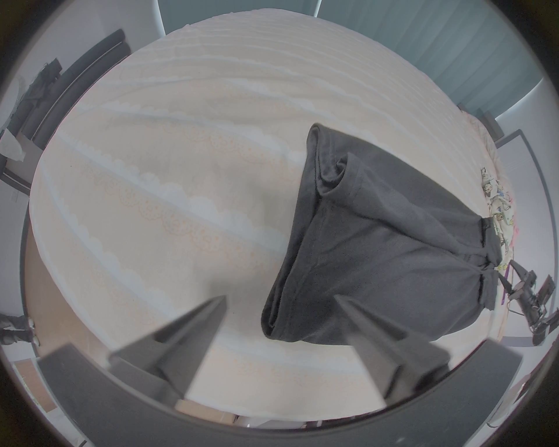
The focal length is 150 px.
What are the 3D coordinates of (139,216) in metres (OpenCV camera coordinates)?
(-0.111, -0.006, 0.094)

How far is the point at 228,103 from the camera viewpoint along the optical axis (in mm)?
130

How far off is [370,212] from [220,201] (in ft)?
0.398

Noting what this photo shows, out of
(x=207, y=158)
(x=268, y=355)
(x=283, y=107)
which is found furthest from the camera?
(x=283, y=107)

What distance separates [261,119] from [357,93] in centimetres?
17.3

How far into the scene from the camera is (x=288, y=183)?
119 mm

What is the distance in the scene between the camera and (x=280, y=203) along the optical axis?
114mm

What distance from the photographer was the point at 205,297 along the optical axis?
9.1 cm

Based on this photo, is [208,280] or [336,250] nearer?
[208,280]

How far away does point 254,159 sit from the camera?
119 mm

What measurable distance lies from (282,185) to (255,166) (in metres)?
0.027

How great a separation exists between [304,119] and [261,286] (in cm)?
16.2

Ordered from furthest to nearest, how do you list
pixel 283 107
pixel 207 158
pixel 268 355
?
pixel 283 107 > pixel 207 158 > pixel 268 355

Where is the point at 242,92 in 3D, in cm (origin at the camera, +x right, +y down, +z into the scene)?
(-4.1, -14.9, 13.7)

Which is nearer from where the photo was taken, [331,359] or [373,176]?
[331,359]

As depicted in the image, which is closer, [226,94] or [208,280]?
[208,280]

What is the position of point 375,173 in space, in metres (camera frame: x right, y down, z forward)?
(0.098, -0.051, 0.133)

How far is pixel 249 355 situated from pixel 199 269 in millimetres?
71

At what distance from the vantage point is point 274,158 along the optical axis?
12.2 cm

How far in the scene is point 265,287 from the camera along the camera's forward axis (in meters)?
0.098

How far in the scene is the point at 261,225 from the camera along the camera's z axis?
0.108 meters

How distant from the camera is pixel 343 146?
0.133 meters

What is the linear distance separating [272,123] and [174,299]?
0.561 ft
